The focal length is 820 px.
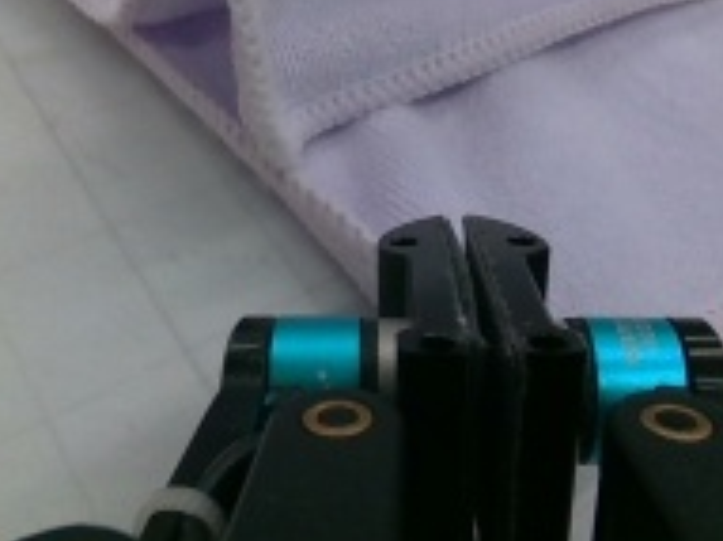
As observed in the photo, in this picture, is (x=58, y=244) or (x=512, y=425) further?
(x=58, y=244)

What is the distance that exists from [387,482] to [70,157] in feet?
0.306

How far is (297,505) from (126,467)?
0.053 meters

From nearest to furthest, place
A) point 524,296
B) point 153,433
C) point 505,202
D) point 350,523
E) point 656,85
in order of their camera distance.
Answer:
1. point 350,523
2. point 524,296
3. point 153,433
4. point 505,202
5. point 656,85

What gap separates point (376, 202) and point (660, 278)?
0.044 m

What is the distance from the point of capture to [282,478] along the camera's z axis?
6.3cm

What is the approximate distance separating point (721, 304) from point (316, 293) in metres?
0.061

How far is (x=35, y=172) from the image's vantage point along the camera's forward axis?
0.131m

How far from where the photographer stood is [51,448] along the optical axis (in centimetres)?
10.6

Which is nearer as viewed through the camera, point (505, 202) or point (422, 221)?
point (422, 221)

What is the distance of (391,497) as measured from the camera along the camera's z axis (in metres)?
0.061

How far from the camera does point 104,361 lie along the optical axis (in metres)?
0.114

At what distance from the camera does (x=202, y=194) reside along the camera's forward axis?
133 mm

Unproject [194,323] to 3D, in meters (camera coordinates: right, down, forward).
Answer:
(-0.024, 0.008, 0.119)

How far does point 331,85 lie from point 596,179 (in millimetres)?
48

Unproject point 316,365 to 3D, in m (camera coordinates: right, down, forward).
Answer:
(-0.004, 0.009, 0.082)

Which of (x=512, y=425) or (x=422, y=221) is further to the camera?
(x=422, y=221)

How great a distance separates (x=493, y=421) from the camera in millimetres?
80

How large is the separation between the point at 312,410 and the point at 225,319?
0.051 metres

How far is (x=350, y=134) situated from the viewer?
0.133 metres

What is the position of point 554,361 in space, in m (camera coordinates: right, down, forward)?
(0.018, 0.008, 0.075)

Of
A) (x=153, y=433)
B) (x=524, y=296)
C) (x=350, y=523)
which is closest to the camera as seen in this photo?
(x=350, y=523)

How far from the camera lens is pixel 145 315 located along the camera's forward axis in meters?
0.119
